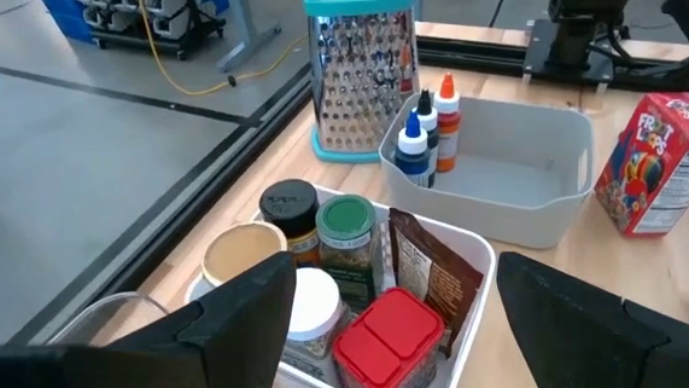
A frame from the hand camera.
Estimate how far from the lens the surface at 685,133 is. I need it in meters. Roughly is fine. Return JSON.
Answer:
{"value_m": 0.30}
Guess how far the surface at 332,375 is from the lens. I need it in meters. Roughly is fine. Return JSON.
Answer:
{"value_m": 0.26}
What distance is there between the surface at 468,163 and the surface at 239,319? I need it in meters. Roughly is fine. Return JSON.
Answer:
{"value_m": 0.44}
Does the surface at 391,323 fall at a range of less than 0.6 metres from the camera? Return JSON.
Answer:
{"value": true}
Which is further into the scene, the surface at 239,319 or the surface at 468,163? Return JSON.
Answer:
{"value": "surface at 468,163"}
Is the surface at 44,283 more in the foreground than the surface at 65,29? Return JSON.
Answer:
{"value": true}
